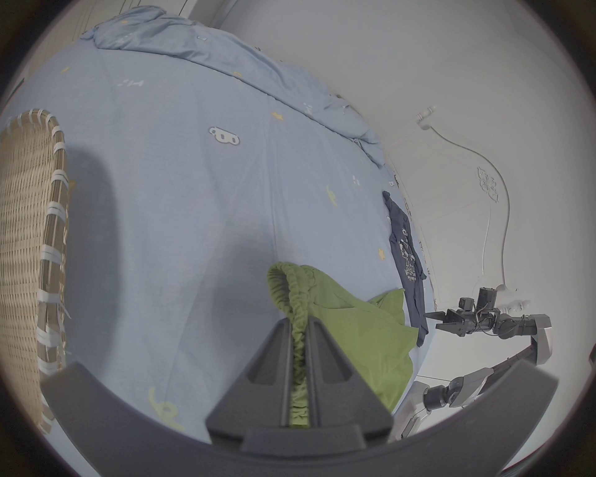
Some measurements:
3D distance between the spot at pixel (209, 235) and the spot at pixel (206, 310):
8 cm.
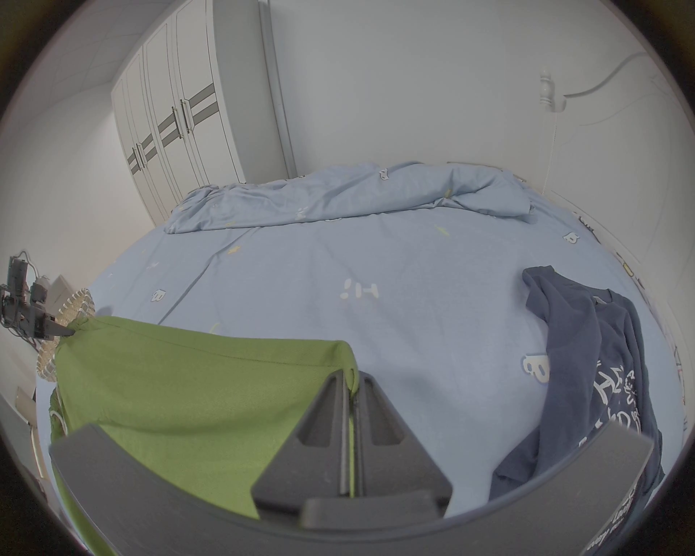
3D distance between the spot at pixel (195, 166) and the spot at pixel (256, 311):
139 cm.
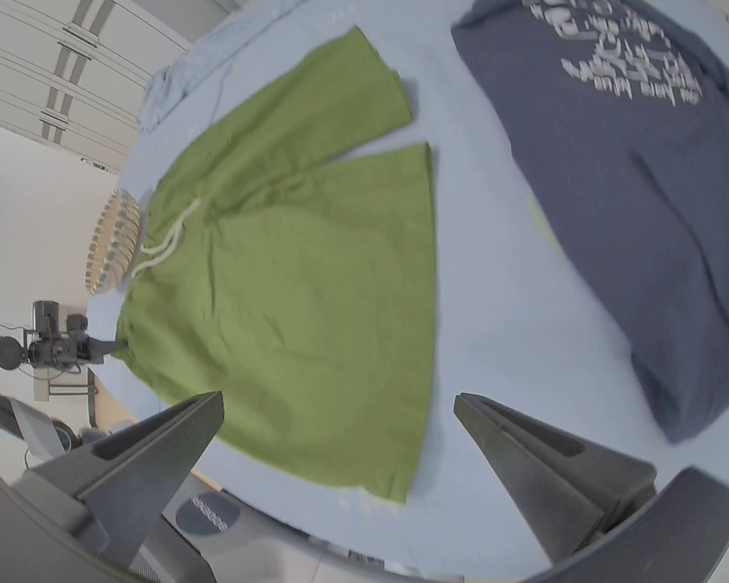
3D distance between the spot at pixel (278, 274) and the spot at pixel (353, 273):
8 cm.
